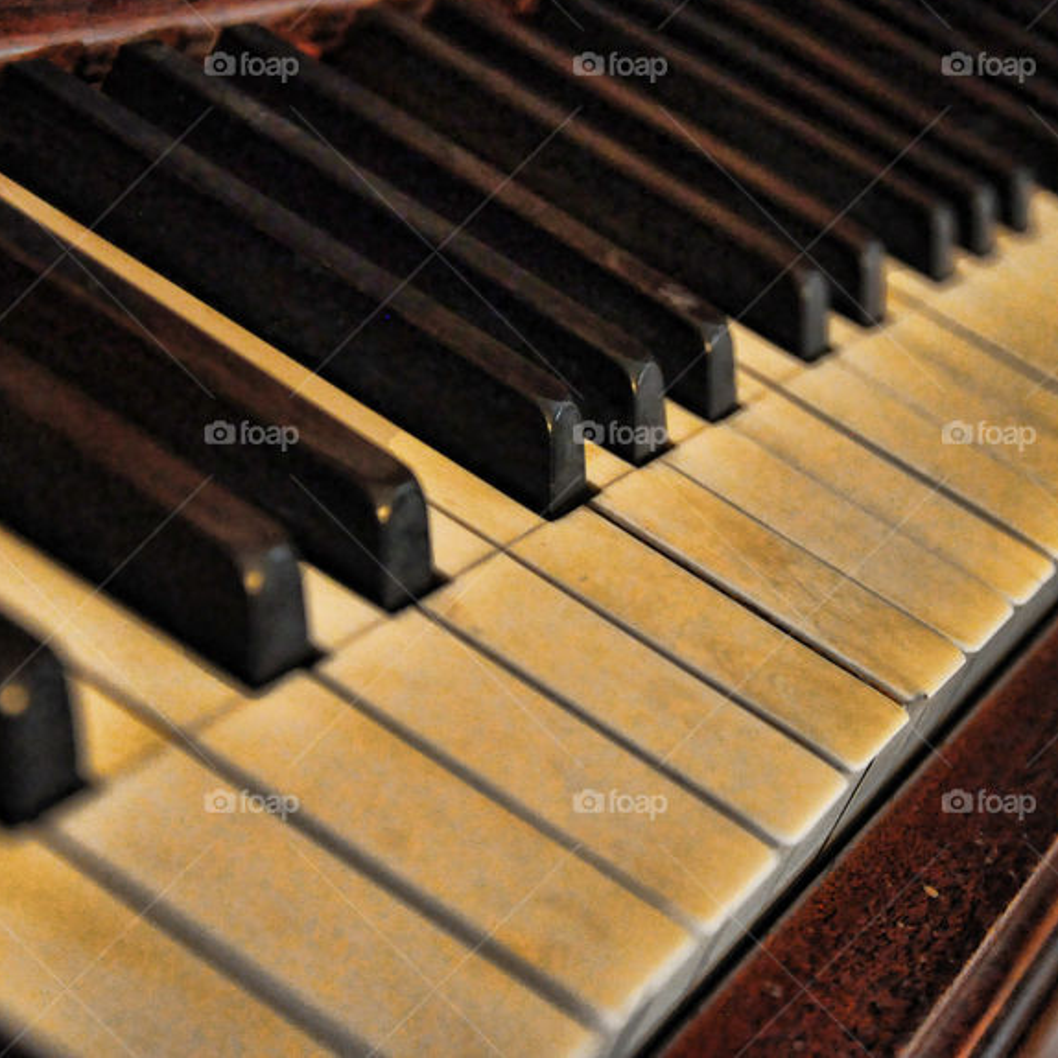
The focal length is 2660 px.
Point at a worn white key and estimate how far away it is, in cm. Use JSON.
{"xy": [450, 848], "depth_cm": 23.5}
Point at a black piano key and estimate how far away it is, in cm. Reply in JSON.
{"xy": [117, 345], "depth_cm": 27.4}
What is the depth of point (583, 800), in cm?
24.5
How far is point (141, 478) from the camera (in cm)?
25.0
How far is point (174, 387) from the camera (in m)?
0.271
